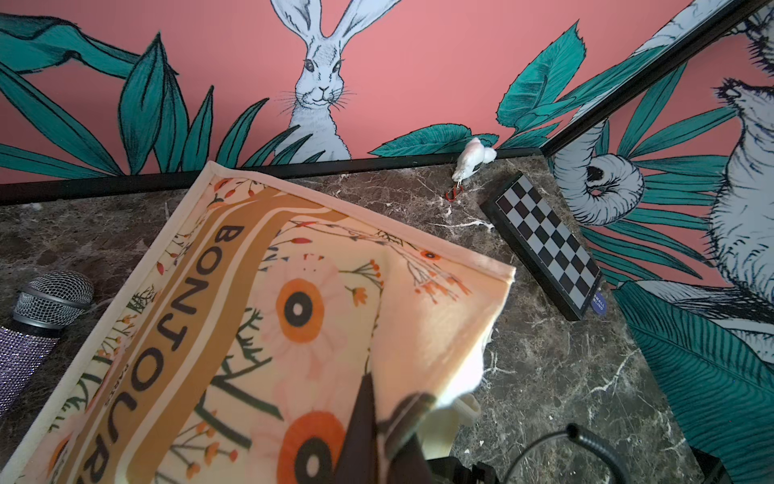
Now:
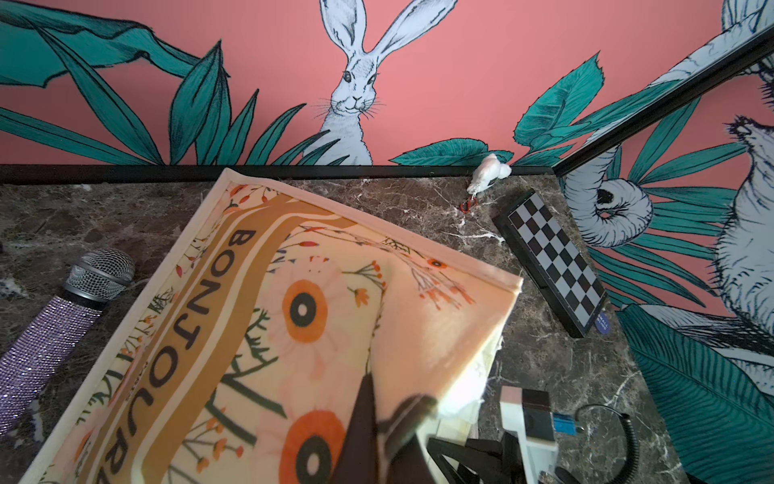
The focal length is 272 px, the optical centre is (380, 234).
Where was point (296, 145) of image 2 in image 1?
[266, 144]
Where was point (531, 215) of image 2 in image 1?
[520, 199]
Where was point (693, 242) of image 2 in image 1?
[687, 213]
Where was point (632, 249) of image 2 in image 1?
[625, 225]
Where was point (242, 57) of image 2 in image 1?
[188, 51]
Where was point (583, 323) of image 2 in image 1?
[579, 305]
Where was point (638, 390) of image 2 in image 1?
[638, 368]
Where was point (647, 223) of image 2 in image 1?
[639, 197]
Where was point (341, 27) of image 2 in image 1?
[294, 10]
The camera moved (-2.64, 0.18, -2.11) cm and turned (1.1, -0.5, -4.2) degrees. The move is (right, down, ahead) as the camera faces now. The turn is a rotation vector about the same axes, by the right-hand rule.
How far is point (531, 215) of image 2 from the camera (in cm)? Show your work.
Match in image 1: (520, 199)
Lens distortion: small
Corrected for the turn = (520, 199) rotated by (-1.1, 0.5, 4.2) degrees = (525, 215)
Parallax in x = 525 - 531 = -6 px, too small to triangulate
Depth by eye ≈ 60.1 cm
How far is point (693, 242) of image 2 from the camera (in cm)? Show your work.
Match in image 1: (687, 213)
Lens distortion: small
Corrected for the turn = (687, 213) rotated by (-1.1, 0.5, 4.2) degrees = (693, 241)
Parallax in y = 241 - 242 = -1 px, too small to triangulate
Depth by eye ≈ 56.9 cm
